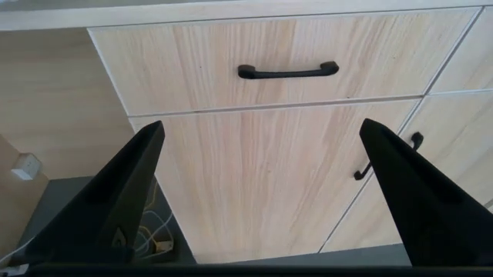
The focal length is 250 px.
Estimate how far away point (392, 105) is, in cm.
43.1
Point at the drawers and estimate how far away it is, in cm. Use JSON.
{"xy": [192, 78], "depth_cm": 33.1}
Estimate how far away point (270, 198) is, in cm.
62.7
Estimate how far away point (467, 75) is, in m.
0.40
